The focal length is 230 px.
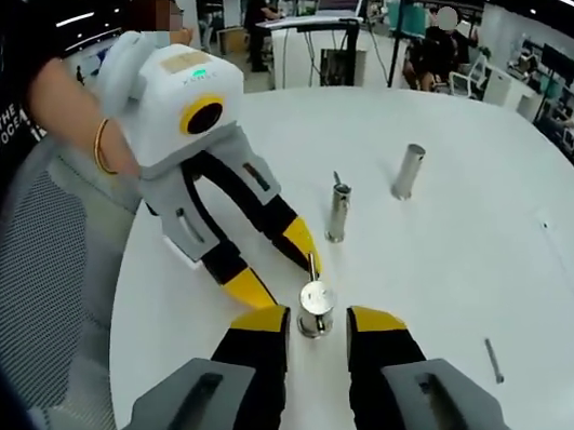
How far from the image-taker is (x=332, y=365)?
140 mm

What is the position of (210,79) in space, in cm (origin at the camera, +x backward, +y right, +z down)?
(-8.9, -3.7, -6.2)

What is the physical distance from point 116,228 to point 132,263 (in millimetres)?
80

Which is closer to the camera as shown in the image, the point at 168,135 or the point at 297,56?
the point at 168,135

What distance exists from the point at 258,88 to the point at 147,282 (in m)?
2.737

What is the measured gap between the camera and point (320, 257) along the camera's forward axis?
202 mm

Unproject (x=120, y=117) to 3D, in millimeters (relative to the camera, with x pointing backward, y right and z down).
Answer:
(-93, -94, -52)

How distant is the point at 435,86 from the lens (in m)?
1.564

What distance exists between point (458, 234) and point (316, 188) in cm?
17.4

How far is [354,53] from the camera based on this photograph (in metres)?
0.639

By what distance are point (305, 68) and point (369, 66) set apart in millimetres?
565

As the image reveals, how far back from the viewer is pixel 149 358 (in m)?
0.143

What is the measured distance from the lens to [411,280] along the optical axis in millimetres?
177

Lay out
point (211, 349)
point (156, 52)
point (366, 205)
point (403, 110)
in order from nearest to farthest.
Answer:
point (156, 52) → point (211, 349) → point (366, 205) → point (403, 110)

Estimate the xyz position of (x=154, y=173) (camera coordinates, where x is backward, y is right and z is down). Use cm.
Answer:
(-11.9, -8.1, -2.4)

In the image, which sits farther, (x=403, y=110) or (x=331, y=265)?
(x=403, y=110)

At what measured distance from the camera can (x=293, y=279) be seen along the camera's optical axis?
0.190 metres

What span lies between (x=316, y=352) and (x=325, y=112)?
1.231 feet

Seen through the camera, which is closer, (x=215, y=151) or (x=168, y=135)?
(x=168, y=135)

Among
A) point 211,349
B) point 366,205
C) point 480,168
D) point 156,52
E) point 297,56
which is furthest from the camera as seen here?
point 297,56

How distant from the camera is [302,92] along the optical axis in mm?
457

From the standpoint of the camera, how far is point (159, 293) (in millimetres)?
184

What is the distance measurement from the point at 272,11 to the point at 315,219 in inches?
123.61
